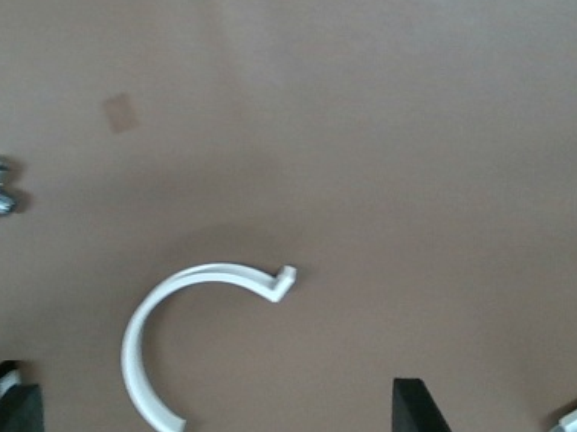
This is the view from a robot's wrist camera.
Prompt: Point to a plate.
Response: I don't see any plate in this image.

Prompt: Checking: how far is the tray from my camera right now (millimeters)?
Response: I can't tell, because I don't see any tray.

